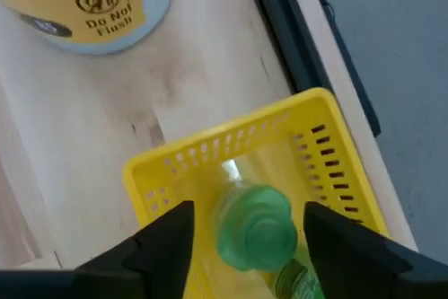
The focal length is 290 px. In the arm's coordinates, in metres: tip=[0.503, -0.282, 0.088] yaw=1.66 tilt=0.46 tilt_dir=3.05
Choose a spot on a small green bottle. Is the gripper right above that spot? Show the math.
Small green bottle: at (256, 233)
Where the gripper would land: (249, 212)
Offset right in the image ≈ 0.000 m
Offset up in the image ≈ -0.006 m
Image right, in the arm's axes = (cos(yaw), sin(yaw)) = (cos(1.66), sin(1.66)) = (-0.089, 0.996)
Image up, in the arm's axes = (-sin(yaw), cos(yaw)) = (-0.996, -0.089)
Move = offset right × image right + offset up × image up = 0.000 × (-0.089, 0.996) + (-0.006) × (-0.996, -0.089) = (0.006, 0.001) m
Target = tip + move = (0.503, -0.282) + (0.006, 0.001) = (0.509, -0.281) m
Distance to move = √(0.006² + 0.001²) = 0.006 m
Lined up (within 0.02 m)? 0.006 < 0.02, so yes
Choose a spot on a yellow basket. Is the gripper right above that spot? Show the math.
Yellow basket: at (285, 147)
Where the gripper would land: (249, 212)
Offset right in the image ≈ 0.041 m
Offset up in the image ≈ 0.038 m
Image right, in the arm's axes = (cos(yaw), sin(yaw)) = (cos(1.66), sin(1.66)) = (-0.089, 0.996)
Image up, in the arm's axes = (-sin(yaw), cos(yaw)) = (-0.996, -0.089)
Move = offset right × image right + offset up × image up = 0.041 × (-0.089, 0.996) + 0.038 × (-0.996, -0.089) = (-0.041, 0.037) m
Target = tip + move = (0.503, -0.282) + (-0.041, 0.037) = (0.462, -0.245) m
Distance to move = √((-0.041)² + 0.037²) = 0.055 m
Lined up (within 0.02 m)? 0.055 ≥ 0.02, so no
